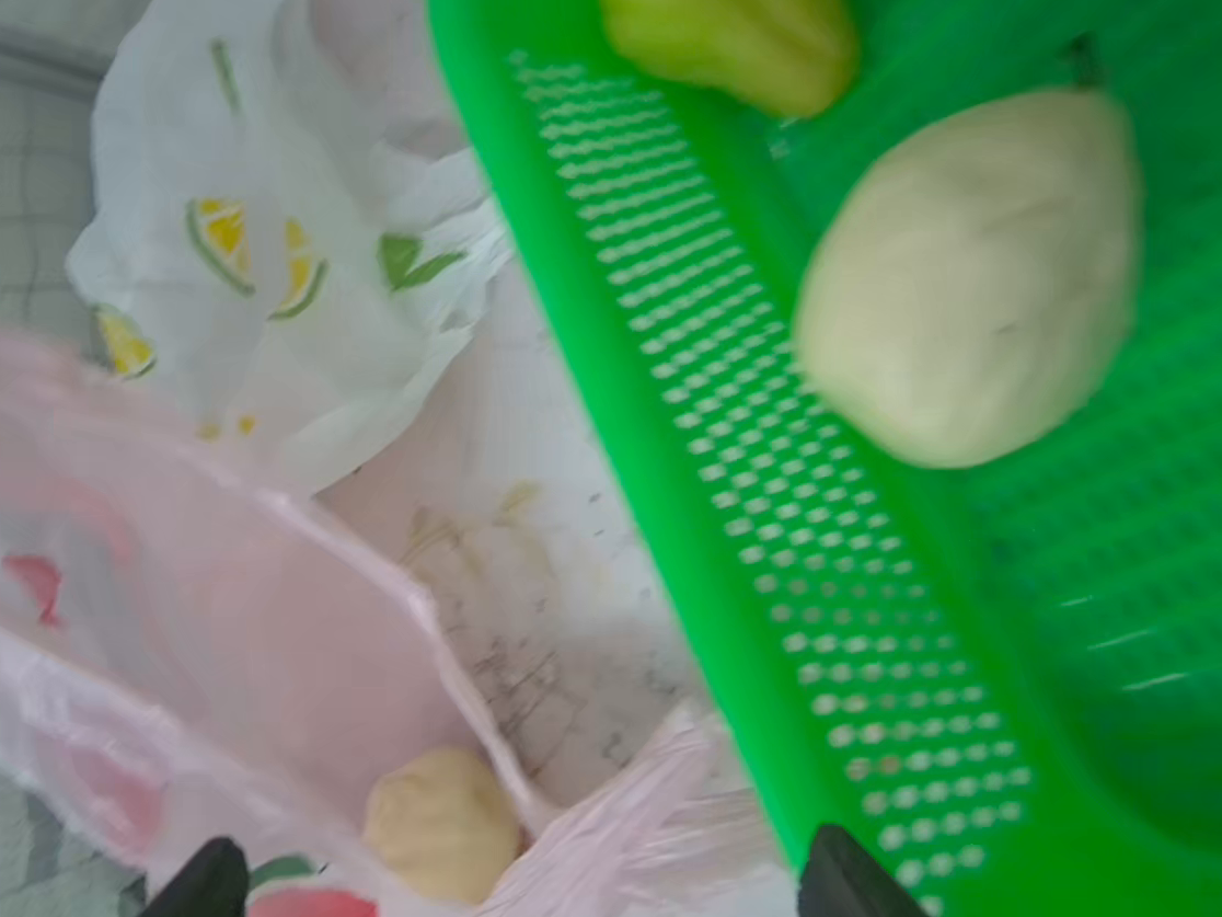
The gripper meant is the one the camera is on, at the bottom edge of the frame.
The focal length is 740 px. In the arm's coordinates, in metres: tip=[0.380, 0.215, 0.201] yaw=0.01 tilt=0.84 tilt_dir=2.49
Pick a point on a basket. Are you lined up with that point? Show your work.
Basket: at (727, 381)
Where the gripper would land if it went straight down: (806, 698)
Error right in the picture ≈ -0.031 m
Error up in the picture ≈ 0.071 m
Picture right, in the arm's axes = (cos(yaw), sin(yaw)) = (cos(0.01), sin(0.01)) = (1.000, 0.010)
Picture up, in the arm's axes = (-sin(yaw), cos(yaw)) = (-0.010, 1.000)
Move = error right × picture right + error up × picture up = -0.031 × (1.000, 0.010) + 0.071 × (-0.010, 1.000) = (-0.032, 0.071) m
Goal = tip + move = (0.380, 0.215) + (-0.032, 0.071) = (0.348, 0.286) m
Length of the move = √((-0.032)² + 0.071²) = 0.078 m
Lined up (within 0.02 m)? 0.078 ≥ 0.02, so no
